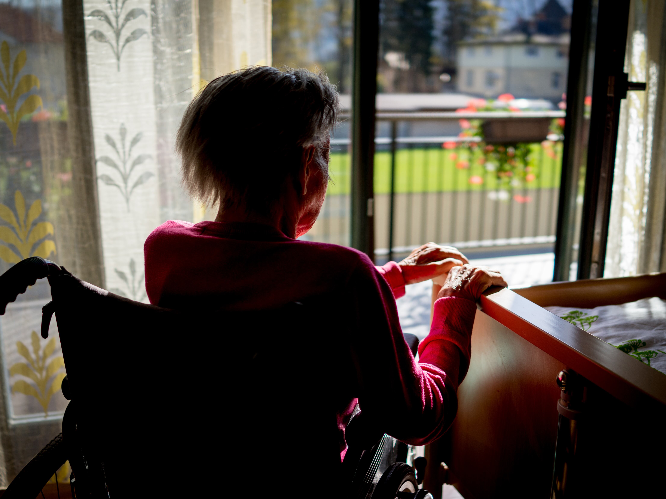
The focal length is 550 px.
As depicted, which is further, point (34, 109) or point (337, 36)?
point (337, 36)

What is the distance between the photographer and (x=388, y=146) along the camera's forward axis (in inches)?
145

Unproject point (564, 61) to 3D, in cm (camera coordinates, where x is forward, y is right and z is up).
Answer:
(412, 173, 141)

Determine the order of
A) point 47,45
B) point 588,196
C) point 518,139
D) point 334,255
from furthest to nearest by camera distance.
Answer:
point 518,139, point 588,196, point 47,45, point 334,255

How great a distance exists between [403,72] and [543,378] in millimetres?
3367

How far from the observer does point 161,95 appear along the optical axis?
5.02 ft

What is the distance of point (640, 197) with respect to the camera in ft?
6.93

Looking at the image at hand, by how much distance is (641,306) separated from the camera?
4.52 feet

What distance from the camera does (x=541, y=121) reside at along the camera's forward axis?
3806 millimetres

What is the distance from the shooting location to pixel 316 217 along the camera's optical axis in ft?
3.47

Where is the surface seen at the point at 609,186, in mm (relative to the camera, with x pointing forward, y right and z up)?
(1682, 844, 193)

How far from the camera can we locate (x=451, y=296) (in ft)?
3.57

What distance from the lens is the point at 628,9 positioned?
157 cm

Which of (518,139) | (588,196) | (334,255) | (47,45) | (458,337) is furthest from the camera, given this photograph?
(518,139)

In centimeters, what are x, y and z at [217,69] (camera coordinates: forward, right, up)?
(155, -32, 51)

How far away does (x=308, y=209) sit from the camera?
997mm

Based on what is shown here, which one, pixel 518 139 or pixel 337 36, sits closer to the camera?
pixel 337 36

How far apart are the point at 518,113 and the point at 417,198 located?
38.3 inches

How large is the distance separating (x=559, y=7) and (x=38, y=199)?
3.58 metres

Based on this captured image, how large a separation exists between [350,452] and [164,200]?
1.03 meters

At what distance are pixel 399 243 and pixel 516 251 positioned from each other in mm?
977

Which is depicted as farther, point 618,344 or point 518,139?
point 518,139

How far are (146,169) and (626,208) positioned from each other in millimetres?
1773
